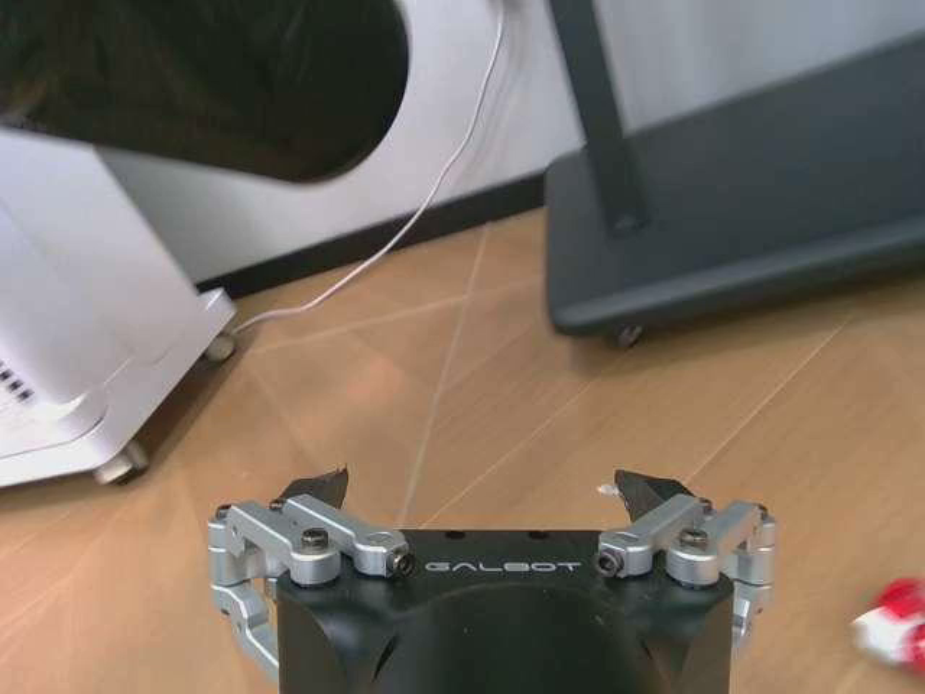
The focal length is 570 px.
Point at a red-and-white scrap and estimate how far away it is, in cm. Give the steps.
Pixel: (896, 629)
Opposite edges: (888, 584), (888, 662)
Size in the image = 662 - 584 = 78 px
Real size ≈ 4.0 cm
Depth = focal length · real size / size in the image = 570 · 4.0 / 78 = 29.2 cm
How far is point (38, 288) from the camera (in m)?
0.621
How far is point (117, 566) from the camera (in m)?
0.598
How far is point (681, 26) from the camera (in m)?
0.738
